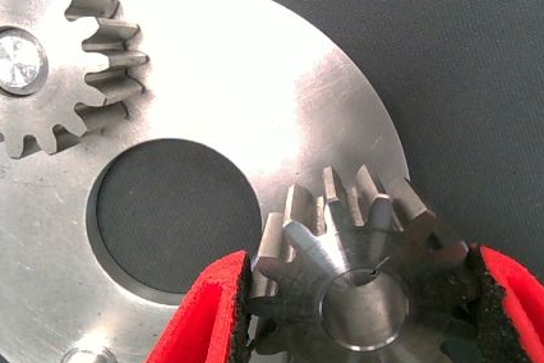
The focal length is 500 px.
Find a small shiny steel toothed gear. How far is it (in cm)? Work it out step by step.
Pixel: (364, 288)
Edge pixels: (254, 276), (470, 301)
Apparent span = sqrt((470 - 254)**2 + (301 - 276)**2) = 217 px
Physical span ~ 3.9 cm
Depth = focal length * physical span / apparent span = 500 * 3.9 / 217 = 9.0 cm
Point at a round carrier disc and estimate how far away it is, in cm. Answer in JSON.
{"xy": [241, 78], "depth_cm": 13.1}
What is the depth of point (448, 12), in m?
0.136
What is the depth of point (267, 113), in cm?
13.4
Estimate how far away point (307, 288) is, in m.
0.087
